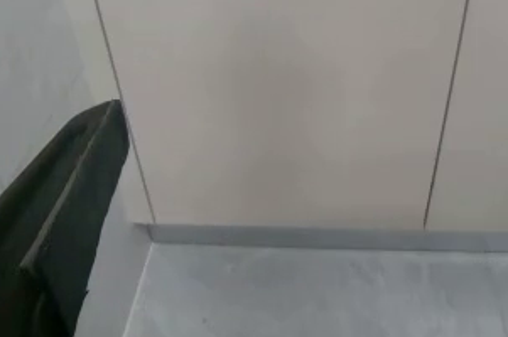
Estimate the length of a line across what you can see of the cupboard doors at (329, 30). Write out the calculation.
Real span ≈ 40.7 cm
Endpoints: (108, 30), (459, 30)
Span in the image = 459 - 108 = 351 px
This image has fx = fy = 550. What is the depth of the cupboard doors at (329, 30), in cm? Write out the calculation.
Distance = focal length × real span / span in the image = 550 × 40.7 / 351 = 63.8 cm
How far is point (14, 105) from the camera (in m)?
0.528
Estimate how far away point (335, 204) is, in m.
0.824
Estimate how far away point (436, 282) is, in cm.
89.4
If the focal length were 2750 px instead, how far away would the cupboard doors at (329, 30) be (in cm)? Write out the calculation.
Distance = focal length × real span / span in the image = 2750 × 40.7 / 351 = 318.9 cm
